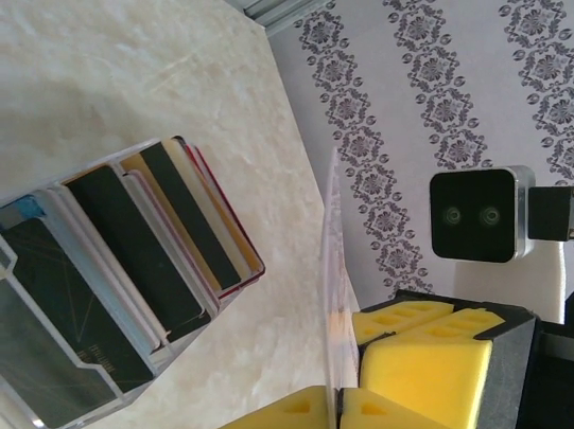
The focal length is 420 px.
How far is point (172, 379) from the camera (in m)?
0.273
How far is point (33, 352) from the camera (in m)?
0.177
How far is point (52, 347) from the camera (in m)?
0.177
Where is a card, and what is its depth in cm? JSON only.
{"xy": [98, 190], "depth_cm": 19.2}
